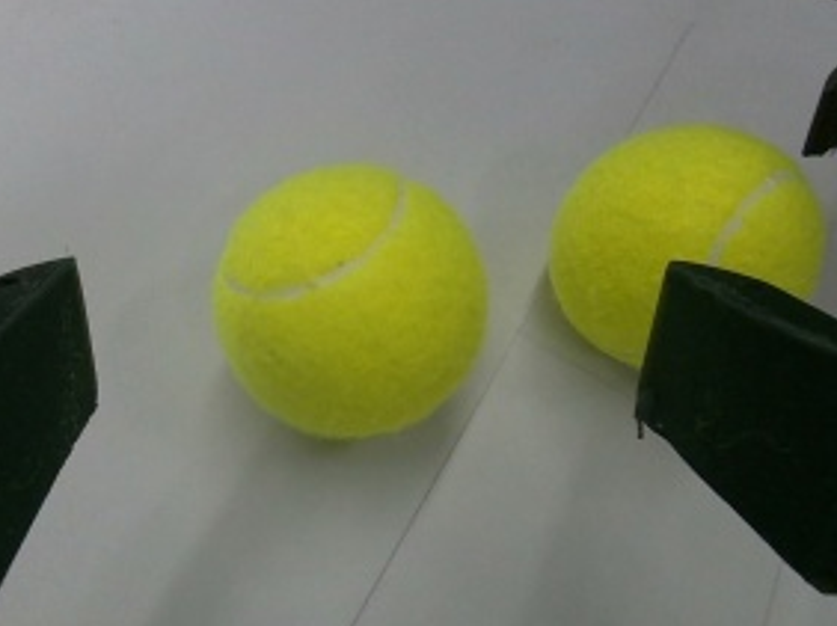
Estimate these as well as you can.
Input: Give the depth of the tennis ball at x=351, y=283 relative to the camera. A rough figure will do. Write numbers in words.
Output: thirteen centimetres
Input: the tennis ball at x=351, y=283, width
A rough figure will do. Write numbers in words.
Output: six centimetres
